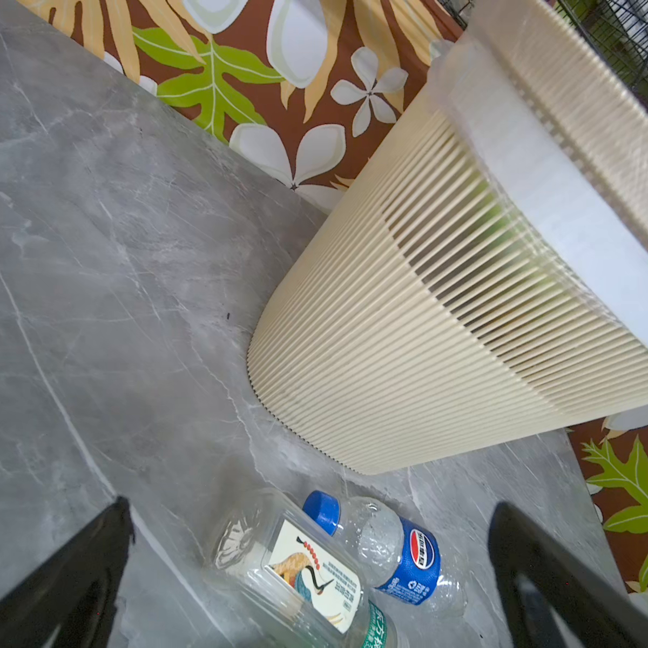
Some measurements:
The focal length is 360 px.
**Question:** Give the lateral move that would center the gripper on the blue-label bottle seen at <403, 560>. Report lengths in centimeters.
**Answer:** 7.6 cm right

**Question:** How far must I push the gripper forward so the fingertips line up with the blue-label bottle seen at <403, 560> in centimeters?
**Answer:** 11.0 cm

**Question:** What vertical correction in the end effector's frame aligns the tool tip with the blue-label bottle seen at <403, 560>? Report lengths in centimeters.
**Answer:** 19.2 cm down

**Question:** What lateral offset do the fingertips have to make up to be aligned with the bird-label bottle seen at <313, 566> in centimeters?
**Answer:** 0.5 cm right

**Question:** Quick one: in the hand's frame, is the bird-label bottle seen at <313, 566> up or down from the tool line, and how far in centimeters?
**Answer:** 14.2 cm down

